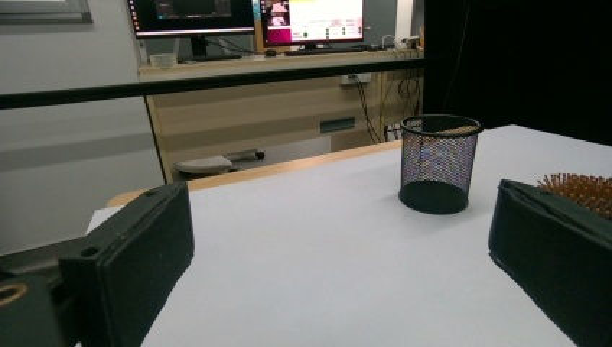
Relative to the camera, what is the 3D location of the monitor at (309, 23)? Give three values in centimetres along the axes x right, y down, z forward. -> (2.4, -83.6, 175.0)
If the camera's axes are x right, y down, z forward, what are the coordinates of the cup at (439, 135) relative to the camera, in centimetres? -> (13.9, -3.9, 32.2)
